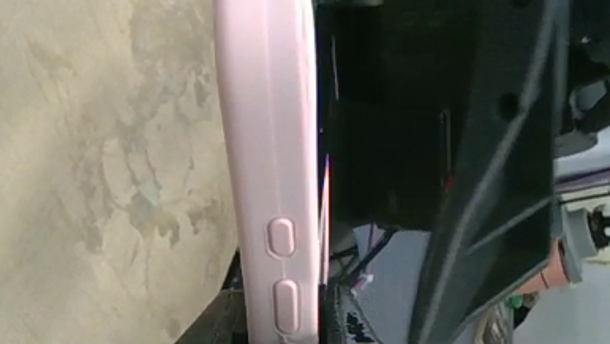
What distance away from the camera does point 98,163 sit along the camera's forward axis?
0.41 meters

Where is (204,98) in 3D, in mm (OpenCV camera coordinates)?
(-77, -57, 529)

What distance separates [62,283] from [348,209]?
0.18 m

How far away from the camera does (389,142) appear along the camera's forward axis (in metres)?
0.25

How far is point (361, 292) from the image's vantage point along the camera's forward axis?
2.139 ft

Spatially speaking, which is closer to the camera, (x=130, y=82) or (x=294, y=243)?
(x=294, y=243)

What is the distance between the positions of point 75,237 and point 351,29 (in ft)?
0.71

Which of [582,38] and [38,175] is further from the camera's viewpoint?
[38,175]

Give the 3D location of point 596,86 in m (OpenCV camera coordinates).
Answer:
(0.144, -0.043, 0.331)

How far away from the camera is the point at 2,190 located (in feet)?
1.14

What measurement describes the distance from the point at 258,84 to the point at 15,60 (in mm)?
333

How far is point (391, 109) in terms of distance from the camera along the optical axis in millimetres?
246

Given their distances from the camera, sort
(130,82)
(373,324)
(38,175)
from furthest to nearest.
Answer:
1. (373,324)
2. (130,82)
3. (38,175)

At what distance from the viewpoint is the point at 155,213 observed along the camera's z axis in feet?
1.46

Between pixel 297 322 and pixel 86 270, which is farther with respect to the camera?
pixel 86 270

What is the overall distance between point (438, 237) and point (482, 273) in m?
0.03

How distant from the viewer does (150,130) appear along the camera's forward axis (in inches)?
18.25

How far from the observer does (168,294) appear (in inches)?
17.13

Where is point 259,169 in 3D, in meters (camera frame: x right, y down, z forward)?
(-0.006, 0.000, 0.093)

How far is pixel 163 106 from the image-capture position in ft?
1.58

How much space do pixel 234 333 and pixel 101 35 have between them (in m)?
0.37

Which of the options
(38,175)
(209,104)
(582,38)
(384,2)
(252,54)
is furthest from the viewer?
(209,104)

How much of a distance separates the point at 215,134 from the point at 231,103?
44.3cm
